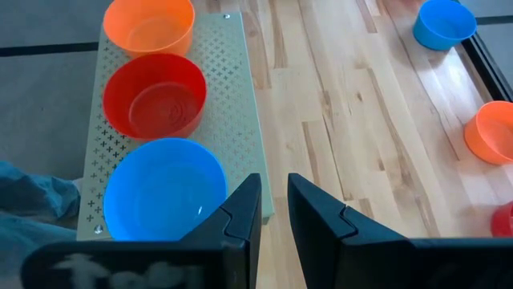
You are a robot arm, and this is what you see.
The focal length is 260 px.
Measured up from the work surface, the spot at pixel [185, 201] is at 5.9 inches.
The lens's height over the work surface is 17.2 inches.
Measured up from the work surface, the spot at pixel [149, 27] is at 5.8 inches.
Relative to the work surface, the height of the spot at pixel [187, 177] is 6.0 inches.
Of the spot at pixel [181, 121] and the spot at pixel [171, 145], the spot at pixel [171, 145] is higher.
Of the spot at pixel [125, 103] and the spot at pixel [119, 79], the spot at pixel [125, 103] is lower.
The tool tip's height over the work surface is 13.0 inches.
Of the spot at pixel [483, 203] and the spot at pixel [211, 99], the spot at pixel [483, 203] is lower.
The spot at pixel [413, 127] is 0.0 inches above the work surface.
